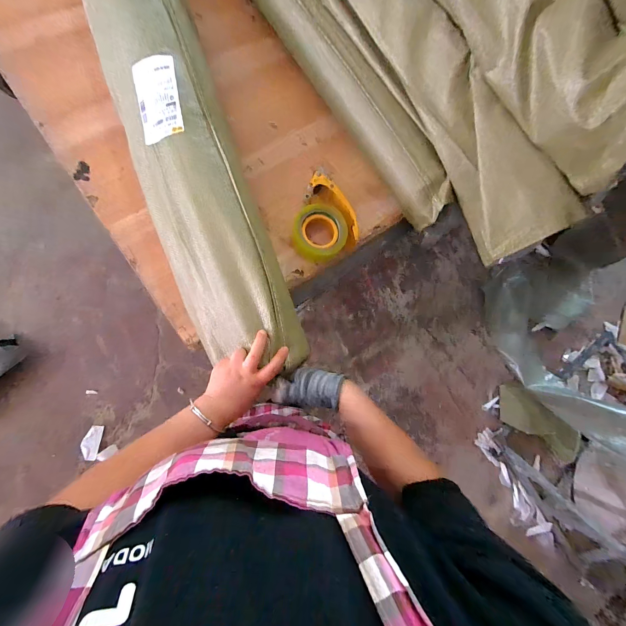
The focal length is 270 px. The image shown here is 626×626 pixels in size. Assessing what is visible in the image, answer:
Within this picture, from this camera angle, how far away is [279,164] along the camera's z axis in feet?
1.86

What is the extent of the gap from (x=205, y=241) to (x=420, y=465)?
0.46 m

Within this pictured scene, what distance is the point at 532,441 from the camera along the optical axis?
4.560 ft

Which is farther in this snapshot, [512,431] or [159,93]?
[512,431]

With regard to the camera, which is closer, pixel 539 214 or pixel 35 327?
pixel 539 214

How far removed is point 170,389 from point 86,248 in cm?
73.7

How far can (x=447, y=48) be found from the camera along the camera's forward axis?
0.43m

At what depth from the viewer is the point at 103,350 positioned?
1.15m

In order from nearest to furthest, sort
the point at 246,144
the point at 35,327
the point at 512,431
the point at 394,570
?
the point at 394,570 < the point at 246,144 < the point at 35,327 < the point at 512,431

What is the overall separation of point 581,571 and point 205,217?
222.6 cm

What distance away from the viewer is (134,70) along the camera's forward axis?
44.4 centimetres

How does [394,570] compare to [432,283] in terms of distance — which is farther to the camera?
[432,283]

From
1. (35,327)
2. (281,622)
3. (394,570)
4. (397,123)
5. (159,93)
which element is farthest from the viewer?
(35,327)

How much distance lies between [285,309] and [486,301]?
1351mm

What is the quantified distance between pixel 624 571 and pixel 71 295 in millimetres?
2731

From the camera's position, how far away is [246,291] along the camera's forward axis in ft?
1.40

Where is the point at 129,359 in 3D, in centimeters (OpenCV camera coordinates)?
(-77.2, 19.5, 115.2)

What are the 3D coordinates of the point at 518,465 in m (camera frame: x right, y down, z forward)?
(0.974, 0.723, 1.297)

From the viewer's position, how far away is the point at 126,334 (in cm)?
116.4

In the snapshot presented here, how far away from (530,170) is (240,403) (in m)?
0.57

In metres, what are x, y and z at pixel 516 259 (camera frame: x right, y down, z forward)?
(1.018, -0.268, 1.368)

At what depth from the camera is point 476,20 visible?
1.312ft

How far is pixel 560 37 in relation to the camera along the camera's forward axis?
0.36m
